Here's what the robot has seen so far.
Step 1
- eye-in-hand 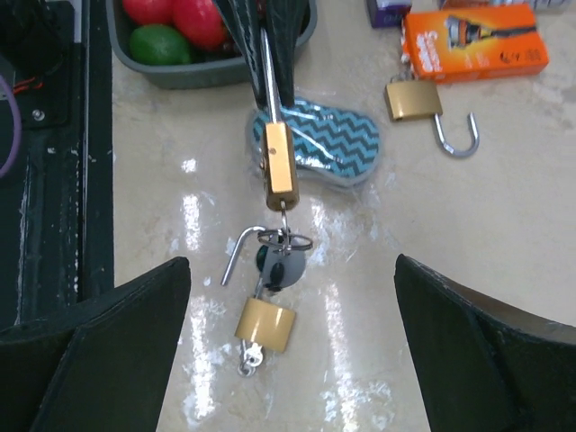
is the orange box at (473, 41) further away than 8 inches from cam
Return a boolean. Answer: True
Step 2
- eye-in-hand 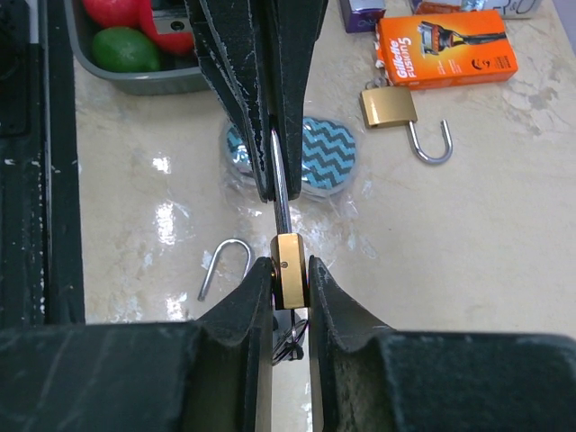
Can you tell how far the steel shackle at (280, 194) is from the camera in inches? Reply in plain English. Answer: The scene depth at the steel shackle at (280, 194) is 5.5 inches.
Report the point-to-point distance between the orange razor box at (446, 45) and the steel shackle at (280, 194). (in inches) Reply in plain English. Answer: The distance from the orange razor box at (446, 45) to the steel shackle at (280, 194) is 17.9 inches.
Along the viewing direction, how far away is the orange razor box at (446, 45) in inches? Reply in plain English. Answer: The orange razor box at (446, 45) sits 18.6 inches from the camera.
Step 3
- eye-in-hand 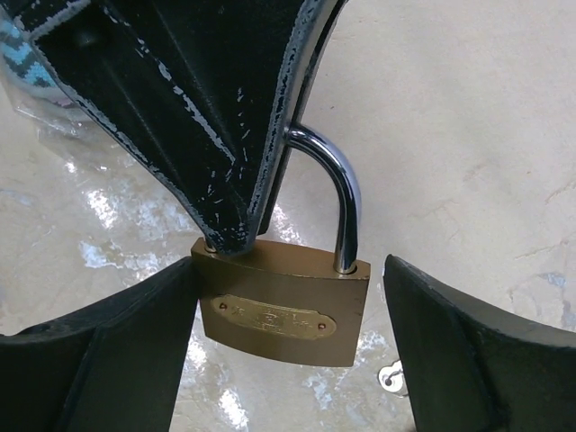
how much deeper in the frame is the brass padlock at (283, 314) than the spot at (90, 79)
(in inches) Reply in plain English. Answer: Measured from the camera, the brass padlock at (283, 314) sits behind the spot at (90, 79) by 1.9 inches.
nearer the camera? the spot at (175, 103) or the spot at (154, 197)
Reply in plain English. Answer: Weighing the spot at (175, 103) against the spot at (154, 197) for camera distance, the nearer is the spot at (175, 103).
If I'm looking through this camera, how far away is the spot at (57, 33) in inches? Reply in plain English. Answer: The distance between the lens and the spot at (57, 33) is 2.9 inches.
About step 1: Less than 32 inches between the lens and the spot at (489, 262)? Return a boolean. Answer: True
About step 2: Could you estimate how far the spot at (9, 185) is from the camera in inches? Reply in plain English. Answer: The camera is separated from the spot at (9, 185) by 16.1 inches.
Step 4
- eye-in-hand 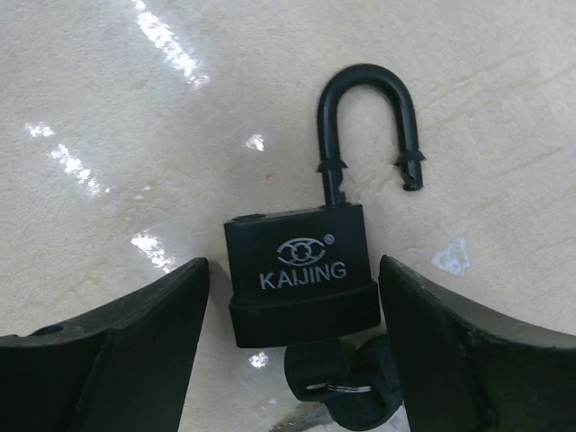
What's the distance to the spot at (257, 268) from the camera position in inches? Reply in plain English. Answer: The distance between the lens and the spot at (257, 268) is 5.2 inches.
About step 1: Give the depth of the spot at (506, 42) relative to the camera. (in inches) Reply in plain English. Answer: The z-distance from the camera to the spot at (506, 42) is 18.4 inches.
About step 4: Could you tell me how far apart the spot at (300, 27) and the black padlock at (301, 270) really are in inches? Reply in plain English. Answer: The real-world distance between the spot at (300, 27) and the black padlock at (301, 270) is approximately 3.7 inches.
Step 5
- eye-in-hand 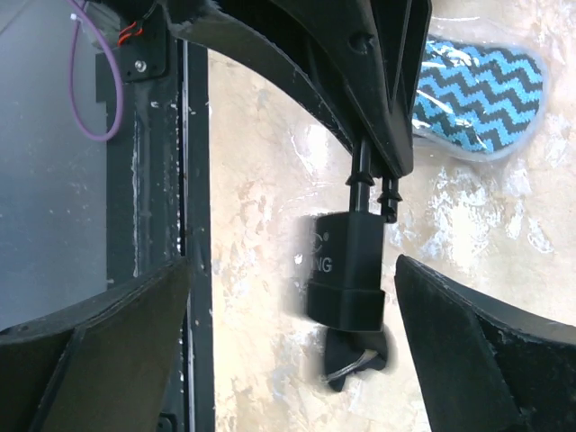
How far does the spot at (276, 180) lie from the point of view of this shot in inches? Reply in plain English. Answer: The spot at (276, 180) sits 15.1 inches from the camera.
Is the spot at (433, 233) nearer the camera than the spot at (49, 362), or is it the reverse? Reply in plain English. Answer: The nearer to the camera, of the spot at (433, 233) and the spot at (49, 362), is the spot at (49, 362).
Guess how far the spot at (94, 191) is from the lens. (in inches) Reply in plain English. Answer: The estimated depth of the spot at (94, 191) from the camera is 18.2 inches.
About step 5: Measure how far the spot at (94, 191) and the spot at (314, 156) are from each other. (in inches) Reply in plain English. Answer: Between the spot at (94, 191) and the spot at (314, 156), the distance is 11.8 inches.
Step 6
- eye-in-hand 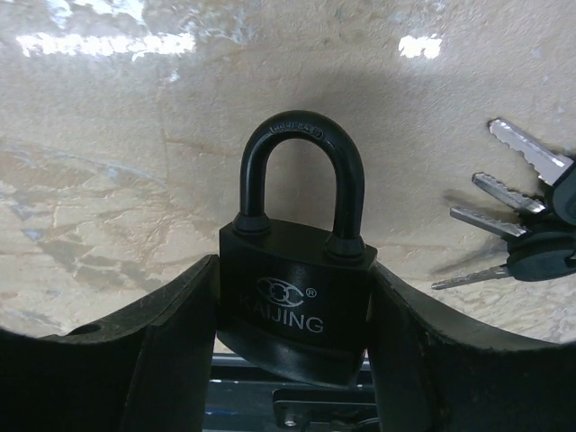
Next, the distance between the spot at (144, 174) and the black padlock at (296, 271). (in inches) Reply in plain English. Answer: The estimated distance from the black padlock at (296, 271) to the spot at (144, 174) is 3.2 inches.
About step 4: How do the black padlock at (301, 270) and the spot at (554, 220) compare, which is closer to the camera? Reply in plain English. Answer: In the depth comparison of the black padlock at (301, 270) and the spot at (554, 220), the closer one is the black padlock at (301, 270).
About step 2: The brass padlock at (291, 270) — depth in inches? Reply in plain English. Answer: Seen from the camera, the brass padlock at (291, 270) lies at a depth of 4.9 inches.
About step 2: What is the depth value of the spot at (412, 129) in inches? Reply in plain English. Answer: The photo places the spot at (412, 129) at a depth of 18.0 inches.
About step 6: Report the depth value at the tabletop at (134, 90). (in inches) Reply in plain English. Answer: The camera sees the tabletop at (134, 90) at a depth of 4.8 inches.
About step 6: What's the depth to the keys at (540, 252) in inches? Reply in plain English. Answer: Along the camera's viewing axis, the keys at (540, 252) are 5.6 inches out.
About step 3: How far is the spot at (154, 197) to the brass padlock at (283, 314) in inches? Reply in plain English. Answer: The vector from the spot at (154, 197) to the brass padlock at (283, 314) has a length of 7.1 inches.
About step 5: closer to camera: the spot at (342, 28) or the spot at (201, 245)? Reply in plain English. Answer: For the spot at (342, 28) versus the spot at (201, 245), closer to the camera is the spot at (342, 28).
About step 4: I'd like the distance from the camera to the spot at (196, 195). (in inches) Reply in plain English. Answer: The camera sees the spot at (196, 195) at a depth of 5.8 inches.
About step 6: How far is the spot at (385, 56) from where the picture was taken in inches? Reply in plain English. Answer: Along the camera's viewing axis, the spot at (385, 56) is 4.3 inches out.
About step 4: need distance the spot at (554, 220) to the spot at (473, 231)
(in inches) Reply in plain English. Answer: Taking depth into account, the spot at (554, 220) and the spot at (473, 231) are 1.5 inches apart.
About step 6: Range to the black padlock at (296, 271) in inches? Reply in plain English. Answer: From where the picture was taken, the black padlock at (296, 271) is about 4.3 inches away.
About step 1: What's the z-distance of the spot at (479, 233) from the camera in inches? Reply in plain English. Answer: The z-distance from the camera to the spot at (479, 233) is 16.7 inches.
